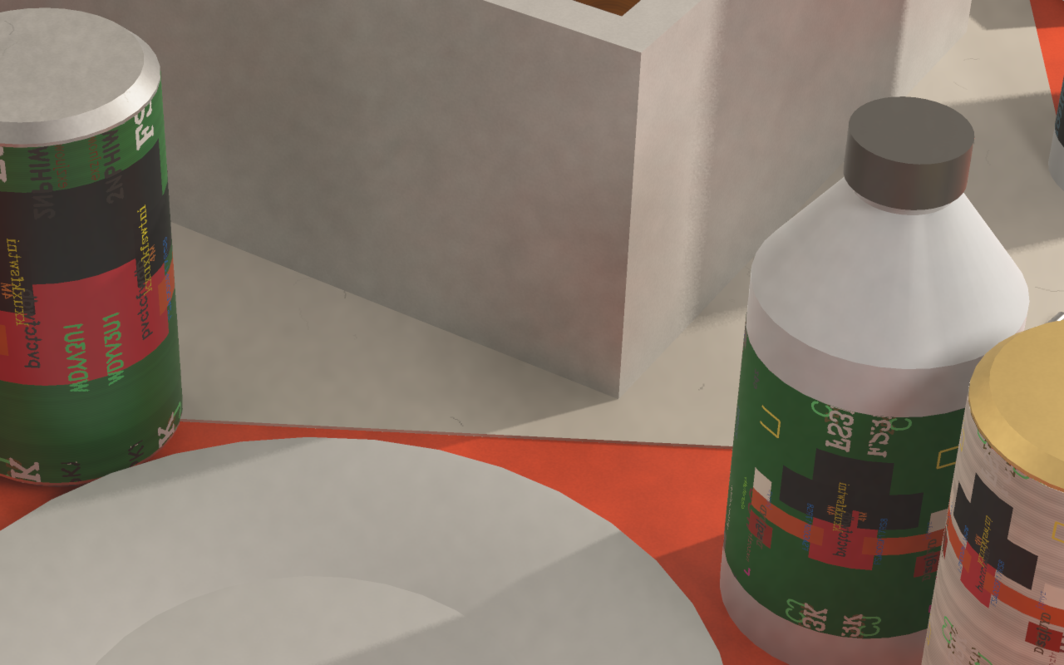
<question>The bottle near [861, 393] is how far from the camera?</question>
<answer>62 centimetres</answer>
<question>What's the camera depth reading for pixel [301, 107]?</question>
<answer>77 centimetres</answer>
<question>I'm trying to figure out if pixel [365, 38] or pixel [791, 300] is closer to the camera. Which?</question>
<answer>pixel [791, 300]</answer>
